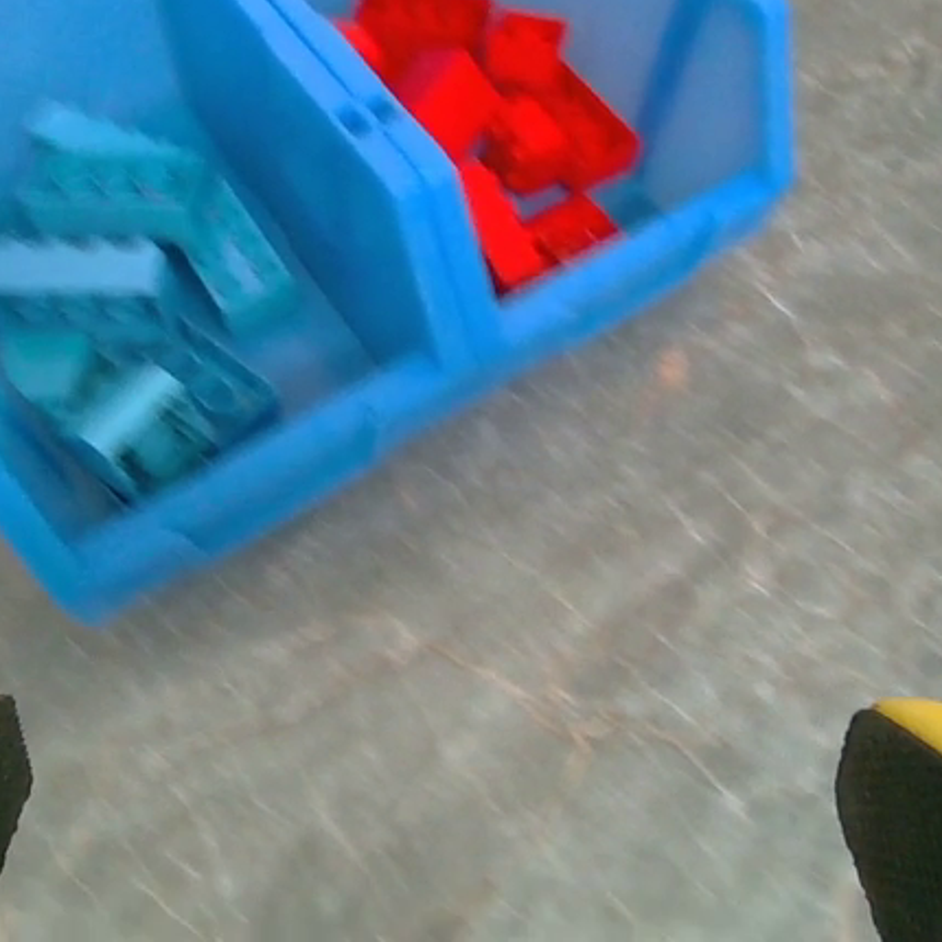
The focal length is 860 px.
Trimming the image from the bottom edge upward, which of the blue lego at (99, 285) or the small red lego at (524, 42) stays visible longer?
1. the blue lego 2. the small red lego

2. the small red lego

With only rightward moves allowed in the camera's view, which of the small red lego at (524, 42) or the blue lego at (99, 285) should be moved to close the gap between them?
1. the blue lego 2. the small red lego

1. the blue lego

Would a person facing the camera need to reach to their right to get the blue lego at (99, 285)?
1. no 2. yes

2. yes

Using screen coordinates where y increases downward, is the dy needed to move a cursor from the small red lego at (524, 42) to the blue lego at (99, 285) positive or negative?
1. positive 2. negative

1. positive

